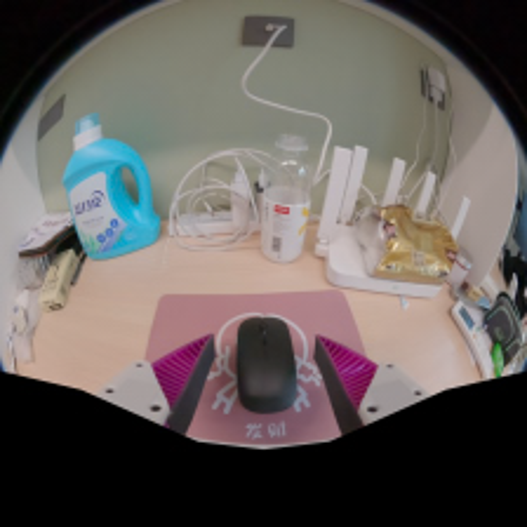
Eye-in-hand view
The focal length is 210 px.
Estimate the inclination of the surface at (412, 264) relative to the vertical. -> around 40°
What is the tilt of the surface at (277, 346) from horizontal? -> around 12°
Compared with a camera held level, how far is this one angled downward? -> around 43°
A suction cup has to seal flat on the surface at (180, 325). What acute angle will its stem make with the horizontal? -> around 90°
